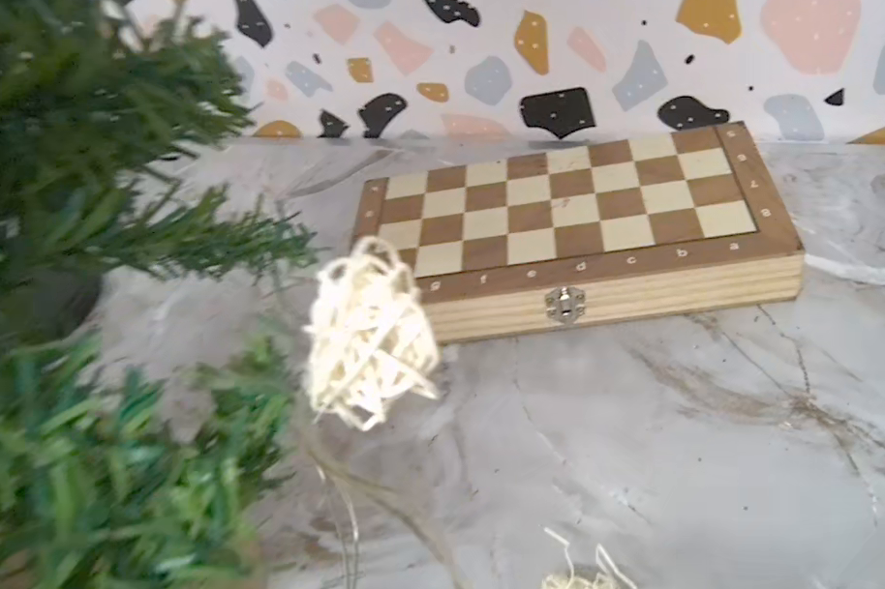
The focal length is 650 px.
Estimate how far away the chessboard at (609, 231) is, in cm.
34.5
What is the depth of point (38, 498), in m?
0.137
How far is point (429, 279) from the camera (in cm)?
34.7
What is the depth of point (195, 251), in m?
0.218
